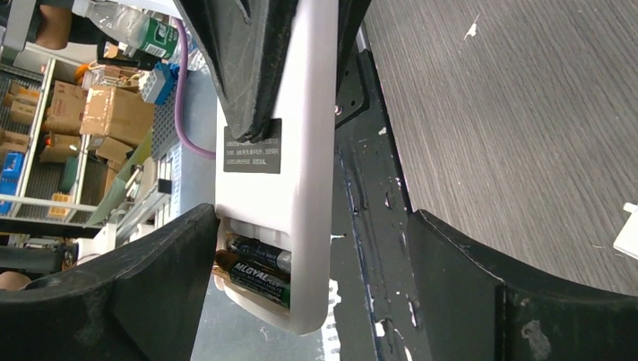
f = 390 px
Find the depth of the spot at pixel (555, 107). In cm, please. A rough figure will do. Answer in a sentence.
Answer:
From the lens, the spot at pixel (555, 107) is about 26 centimeters away.
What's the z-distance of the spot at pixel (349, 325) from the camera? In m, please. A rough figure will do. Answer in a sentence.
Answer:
The spot at pixel (349, 325) is at a depth of 0.36 meters.
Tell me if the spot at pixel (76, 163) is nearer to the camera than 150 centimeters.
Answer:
no
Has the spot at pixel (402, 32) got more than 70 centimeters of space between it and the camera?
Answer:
no
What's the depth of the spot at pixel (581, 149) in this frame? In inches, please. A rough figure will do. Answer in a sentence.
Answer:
The estimated depth of the spot at pixel (581, 149) from the camera is 10 inches.
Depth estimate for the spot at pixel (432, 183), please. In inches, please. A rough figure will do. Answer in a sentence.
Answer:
In this image, the depth of the spot at pixel (432, 183) is roughly 13 inches.
